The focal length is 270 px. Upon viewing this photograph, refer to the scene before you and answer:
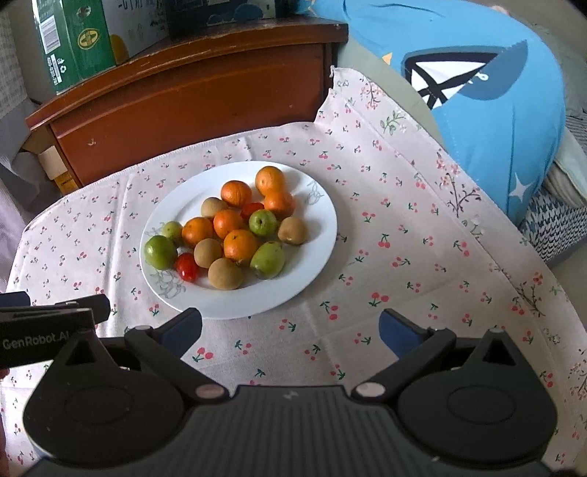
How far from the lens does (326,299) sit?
229 millimetres

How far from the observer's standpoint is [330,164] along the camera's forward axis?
0.345 m

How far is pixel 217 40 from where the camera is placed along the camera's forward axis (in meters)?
0.263

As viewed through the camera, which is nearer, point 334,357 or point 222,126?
point 334,357

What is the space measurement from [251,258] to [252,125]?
0.256m

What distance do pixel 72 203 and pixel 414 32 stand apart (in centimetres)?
51.9

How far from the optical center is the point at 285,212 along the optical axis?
0.876 ft

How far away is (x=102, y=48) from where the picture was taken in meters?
0.215

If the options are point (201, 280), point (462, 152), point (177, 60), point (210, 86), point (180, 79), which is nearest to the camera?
point (462, 152)

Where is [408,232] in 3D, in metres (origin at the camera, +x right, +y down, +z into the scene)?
(0.125, -0.015, 0.269)

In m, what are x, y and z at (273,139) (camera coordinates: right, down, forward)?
(-0.025, -0.158, 0.382)

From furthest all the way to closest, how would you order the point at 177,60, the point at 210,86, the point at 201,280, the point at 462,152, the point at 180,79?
the point at 210,86
the point at 180,79
the point at 177,60
the point at 201,280
the point at 462,152

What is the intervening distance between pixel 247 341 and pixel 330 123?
330 mm

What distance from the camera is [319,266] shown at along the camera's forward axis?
0.767ft

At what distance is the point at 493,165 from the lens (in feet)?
0.530

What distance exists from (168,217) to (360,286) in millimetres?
219

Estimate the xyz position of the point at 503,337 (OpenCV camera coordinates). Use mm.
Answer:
(71, 30, 66)

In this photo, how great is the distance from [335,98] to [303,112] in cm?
6.3

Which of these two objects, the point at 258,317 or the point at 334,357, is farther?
the point at 258,317

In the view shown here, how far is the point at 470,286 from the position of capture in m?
0.216

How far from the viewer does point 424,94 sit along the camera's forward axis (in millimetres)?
202

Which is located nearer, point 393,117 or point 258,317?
point 258,317

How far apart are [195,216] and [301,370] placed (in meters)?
0.200
